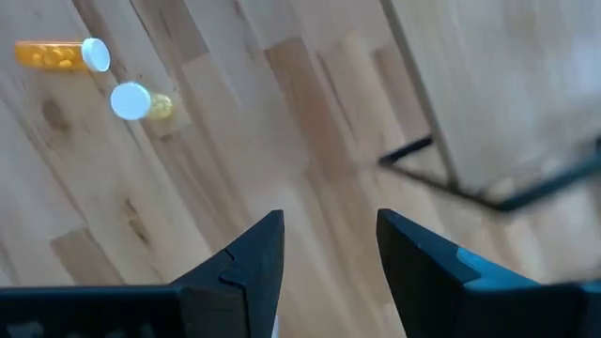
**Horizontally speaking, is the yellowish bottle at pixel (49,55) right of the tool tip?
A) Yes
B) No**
B

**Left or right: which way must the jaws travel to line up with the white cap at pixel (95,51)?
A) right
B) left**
B

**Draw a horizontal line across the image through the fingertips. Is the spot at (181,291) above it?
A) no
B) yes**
A

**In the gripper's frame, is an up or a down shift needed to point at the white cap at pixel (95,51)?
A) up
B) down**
A

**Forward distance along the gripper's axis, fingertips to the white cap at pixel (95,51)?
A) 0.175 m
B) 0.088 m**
A

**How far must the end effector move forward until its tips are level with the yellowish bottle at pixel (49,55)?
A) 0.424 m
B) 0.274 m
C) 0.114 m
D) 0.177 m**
D

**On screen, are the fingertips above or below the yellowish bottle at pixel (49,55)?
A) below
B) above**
A

